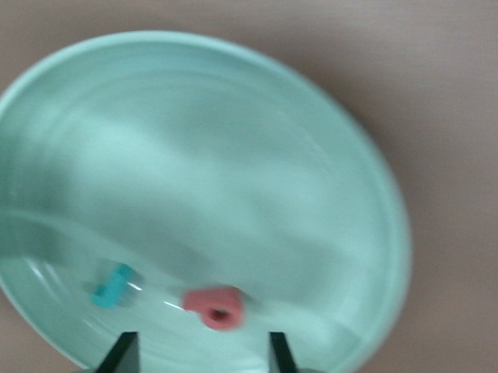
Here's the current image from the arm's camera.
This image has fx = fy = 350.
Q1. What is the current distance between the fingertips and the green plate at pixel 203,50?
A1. The green plate at pixel 203,50 is 0.128 m away.

